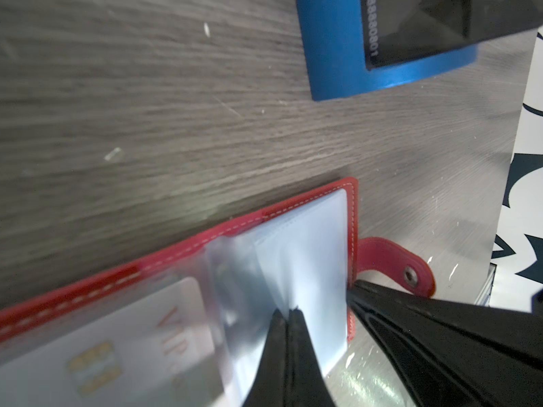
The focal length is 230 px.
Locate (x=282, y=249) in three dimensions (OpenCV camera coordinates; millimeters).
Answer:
(5, 18, 94)

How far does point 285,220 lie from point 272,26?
0.217 ft

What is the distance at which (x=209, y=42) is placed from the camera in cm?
6.7

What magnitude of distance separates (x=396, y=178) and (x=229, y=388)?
0.480ft

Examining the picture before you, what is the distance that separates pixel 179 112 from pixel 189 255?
0.137 feet

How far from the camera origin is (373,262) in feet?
0.42

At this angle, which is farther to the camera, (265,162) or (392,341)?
(392,341)

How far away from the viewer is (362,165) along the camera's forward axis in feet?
0.41

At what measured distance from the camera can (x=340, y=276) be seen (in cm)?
12.2

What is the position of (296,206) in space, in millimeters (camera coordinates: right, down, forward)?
(11, 1, 99)

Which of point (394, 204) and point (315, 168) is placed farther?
point (394, 204)

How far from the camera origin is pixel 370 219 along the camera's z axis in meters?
0.14

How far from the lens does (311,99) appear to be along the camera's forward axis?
0.308 ft

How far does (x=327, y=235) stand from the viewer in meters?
0.11

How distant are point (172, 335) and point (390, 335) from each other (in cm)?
9.9

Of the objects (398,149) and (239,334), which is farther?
(398,149)

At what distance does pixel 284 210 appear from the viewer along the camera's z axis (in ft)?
0.31

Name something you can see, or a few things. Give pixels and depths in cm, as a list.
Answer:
- card holder (353, 211): 12.3 cm
- counter (128, 123): 6.1 cm
- rack (336, 53): 8.0 cm
- small metal snap (410, 275): 11.3 cm
